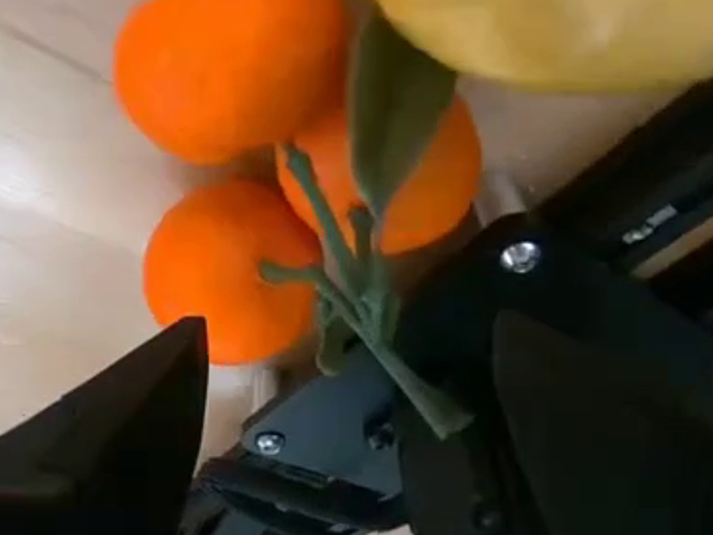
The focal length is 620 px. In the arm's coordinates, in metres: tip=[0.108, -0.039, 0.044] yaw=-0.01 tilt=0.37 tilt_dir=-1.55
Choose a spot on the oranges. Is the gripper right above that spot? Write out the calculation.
Oranges: pixel (234, 123)
Where the gripper would land: (343, 146)
Error right in the picture ≈ -0.022 m
Error up in the picture ≈ 0.030 m
Picture right, in the arm's axes = (cos(yaw), sin(yaw)) = (cos(-0.01), sin(-0.01)) = (1.000, -0.010)
Picture up, in the arm's axes = (-sin(yaw), cos(yaw)) = (0.010, 1.000)
Move = error right * picture right + error up * picture up = -0.022 * (1.000, -0.010) + 0.030 * (0.010, 1.000) = (-0.022, 0.030) m
Goal = tip + move = (0.108, -0.039) + (-0.022, 0.030) = (0.086, -0.009) m
Distance to move = sqrt((-0.022)^2 + 0.030^2) = 0.037 m
Lined up (within 0.02 m)? 0.037 >= 0.02, so no
